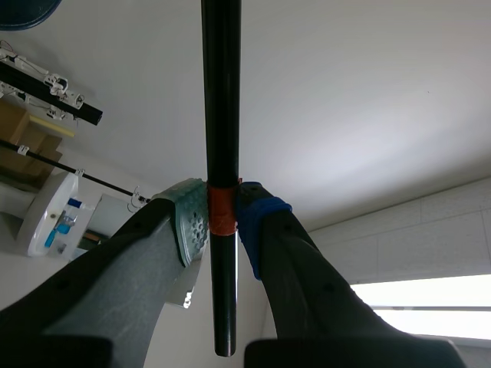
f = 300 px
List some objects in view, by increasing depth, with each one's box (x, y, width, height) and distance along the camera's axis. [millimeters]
black curtain rod: [0, 140, 150, 62], 1386 mm
white oval shelf: [17, 172, 61, 85], 1662 mm
cardboard box: [0, 99, 29, 45], 1795 mm
cardboard box: [0, 125, 48, 48], 2010 mm

